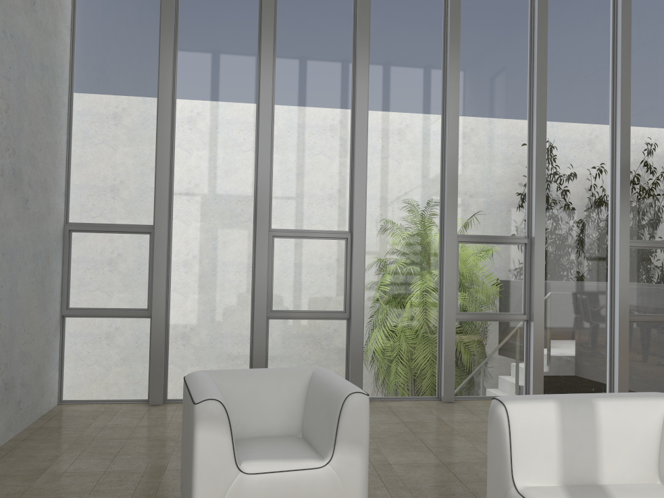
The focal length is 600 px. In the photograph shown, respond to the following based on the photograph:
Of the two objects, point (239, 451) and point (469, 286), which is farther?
point (469, 286)

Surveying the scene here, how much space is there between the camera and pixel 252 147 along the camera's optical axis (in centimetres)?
569

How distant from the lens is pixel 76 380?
542 cm

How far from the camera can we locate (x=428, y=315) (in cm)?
588

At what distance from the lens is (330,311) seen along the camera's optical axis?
18.9ft

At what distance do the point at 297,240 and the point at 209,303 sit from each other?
3.33 ft

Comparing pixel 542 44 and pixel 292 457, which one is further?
pixel 542 44

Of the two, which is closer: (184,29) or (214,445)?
(214,445)

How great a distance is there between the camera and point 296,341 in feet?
18.7

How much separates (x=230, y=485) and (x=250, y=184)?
11.5 feet

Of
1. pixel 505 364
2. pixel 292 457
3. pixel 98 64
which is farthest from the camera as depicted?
pixel 505 364

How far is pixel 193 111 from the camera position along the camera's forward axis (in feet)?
18.4

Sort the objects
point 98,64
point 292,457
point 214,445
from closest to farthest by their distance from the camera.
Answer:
1. point 214,445
2. point 292,457
3. point 98,64

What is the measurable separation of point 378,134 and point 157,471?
3.64m

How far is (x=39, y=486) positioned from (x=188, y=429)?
127 centimetres

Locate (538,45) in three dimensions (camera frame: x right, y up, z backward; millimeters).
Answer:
(2072, 2038, -5992)

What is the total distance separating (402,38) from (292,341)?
3.15 meters

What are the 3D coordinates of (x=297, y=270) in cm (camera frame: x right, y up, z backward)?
(-33, -21, -572)

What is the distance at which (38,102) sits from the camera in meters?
4.69

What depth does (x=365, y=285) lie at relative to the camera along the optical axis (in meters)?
5.80

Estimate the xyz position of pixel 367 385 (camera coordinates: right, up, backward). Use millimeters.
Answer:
(346, -1318, -5783)

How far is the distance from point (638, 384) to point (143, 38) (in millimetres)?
5985

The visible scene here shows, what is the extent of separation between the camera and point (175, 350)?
5543 mm
